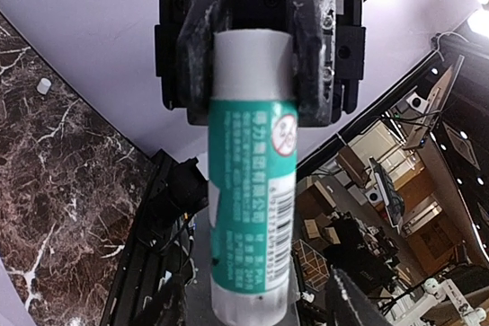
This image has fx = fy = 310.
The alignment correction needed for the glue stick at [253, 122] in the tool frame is 0.2 cm to the left and 5.9 cm up.
